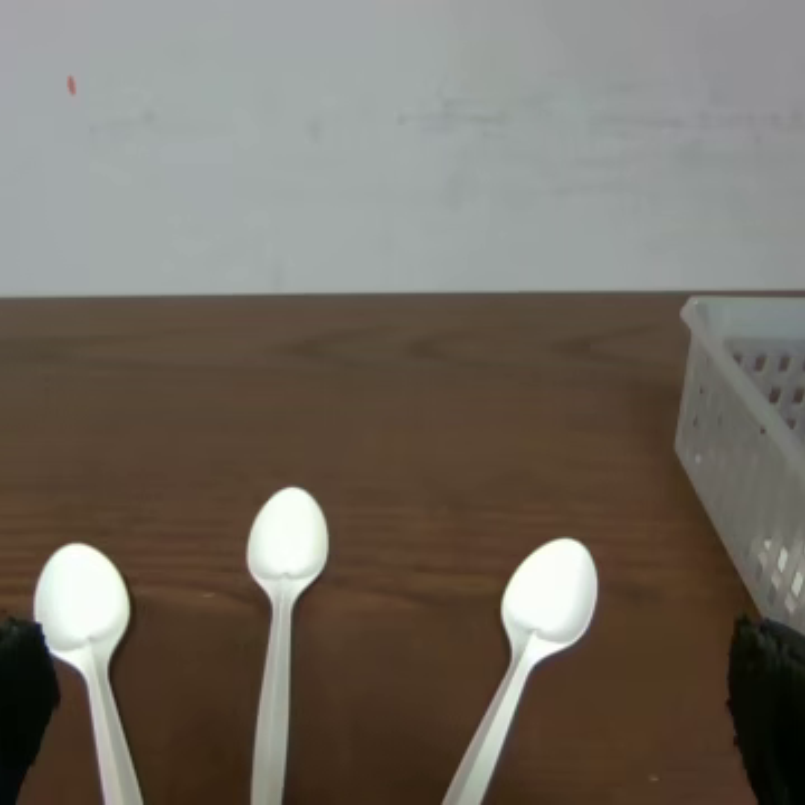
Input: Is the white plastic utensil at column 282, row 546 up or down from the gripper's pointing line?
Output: down
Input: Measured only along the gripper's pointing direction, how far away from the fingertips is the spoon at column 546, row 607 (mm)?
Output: 171 millimetres
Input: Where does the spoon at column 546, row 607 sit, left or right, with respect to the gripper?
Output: right
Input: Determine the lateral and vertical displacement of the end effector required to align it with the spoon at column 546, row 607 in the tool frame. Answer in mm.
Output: 71 millimetres right and 142 millimetres down
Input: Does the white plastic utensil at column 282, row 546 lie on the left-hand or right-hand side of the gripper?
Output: left
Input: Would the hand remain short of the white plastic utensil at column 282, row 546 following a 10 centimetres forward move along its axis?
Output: yes
